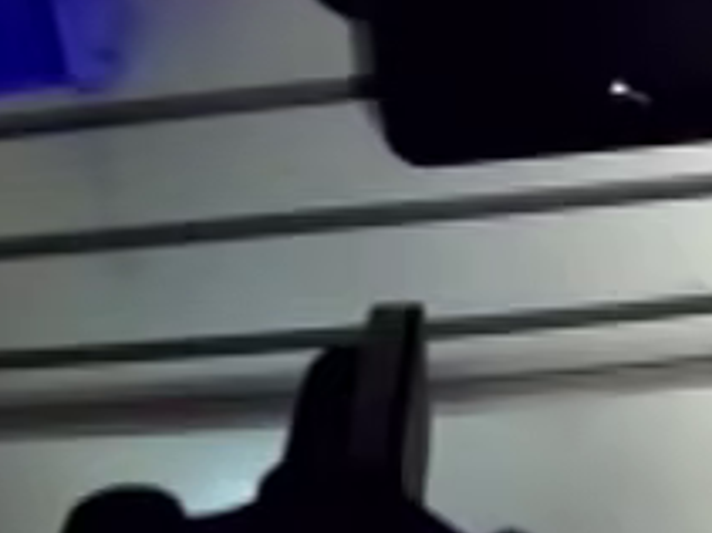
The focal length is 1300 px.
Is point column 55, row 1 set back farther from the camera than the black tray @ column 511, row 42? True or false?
False
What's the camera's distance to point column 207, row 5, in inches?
17.9 in
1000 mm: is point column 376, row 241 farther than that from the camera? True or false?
False
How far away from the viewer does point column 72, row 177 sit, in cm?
48.9 cm
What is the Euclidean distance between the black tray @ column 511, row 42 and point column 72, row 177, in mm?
175 mm
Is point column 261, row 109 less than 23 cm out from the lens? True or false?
False
